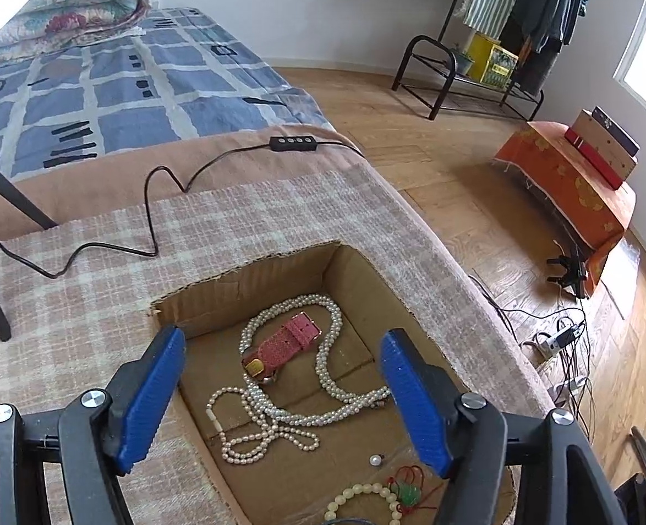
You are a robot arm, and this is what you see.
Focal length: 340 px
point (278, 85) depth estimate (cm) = 62.6
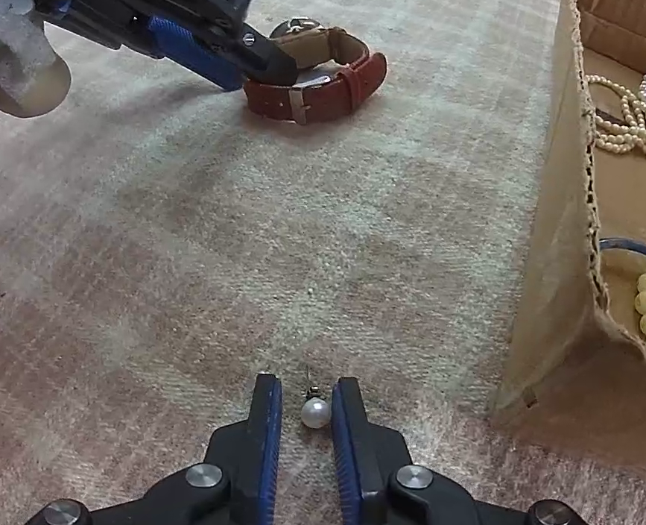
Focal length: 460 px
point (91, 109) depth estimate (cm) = 20.2
